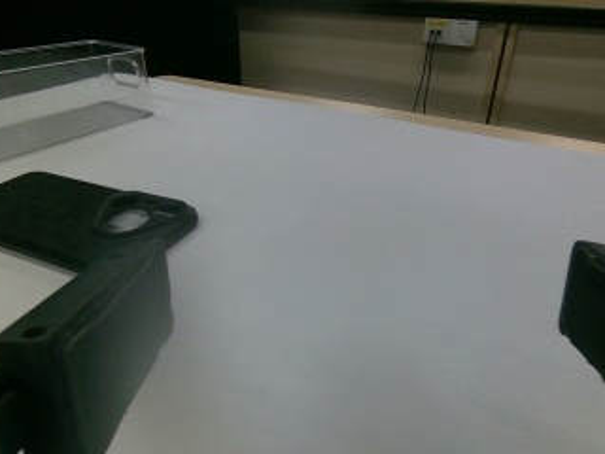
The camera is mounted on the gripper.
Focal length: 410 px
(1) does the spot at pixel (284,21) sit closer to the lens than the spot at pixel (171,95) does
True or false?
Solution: False
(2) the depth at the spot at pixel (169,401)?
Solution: 168 millimetres
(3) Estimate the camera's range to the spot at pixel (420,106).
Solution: 1540 millimetres
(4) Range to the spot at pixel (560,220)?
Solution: 269 millimetres
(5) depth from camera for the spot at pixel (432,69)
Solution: 1455 millimetres
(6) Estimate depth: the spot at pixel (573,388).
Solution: 161 millimetres
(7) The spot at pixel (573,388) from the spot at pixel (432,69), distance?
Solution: 1486 millimetres
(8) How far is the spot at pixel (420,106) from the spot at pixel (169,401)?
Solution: 1554 millimetres
